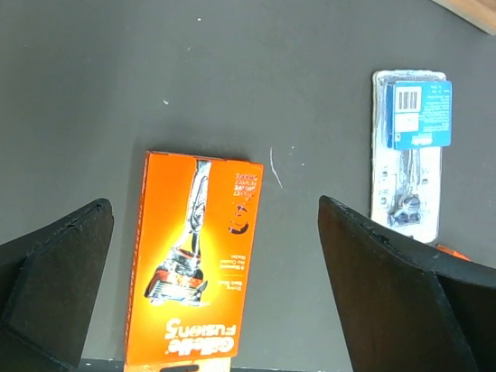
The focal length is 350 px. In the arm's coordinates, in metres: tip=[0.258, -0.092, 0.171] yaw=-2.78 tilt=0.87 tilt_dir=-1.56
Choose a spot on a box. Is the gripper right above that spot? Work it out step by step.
Box: pixel (200, 201)
Spot straight below the gripper: (151, 174)
Error right in the image ~ 0.040 m
Error up in the image ~ -0.025 m
Image right, in the arm's axes = (cos(yaw), sin(yaw)) = (cos(-2.78), sin(-2.78)) = (-0.935, -0.354)
Image up, in the arm's axes = (-sin(yaw), cos(yaw)) = (0.354, -0.935)
Move = error right * image right + error up * image up = 0.040 * (-0.935, -0.354) + (-0.025) * (0.354, -0.935) = (-0.046, 0.009) m
Goal = tip + move = (0.258, -0.092) + (-0.046, 0.009) = (0.212, -0.083) m
Length of the move = sqrt((-0.046)**2 + 0.009**2) = 0.047 m
Lined up (within 0.02 m)? 0.047 >= 0.02, so no
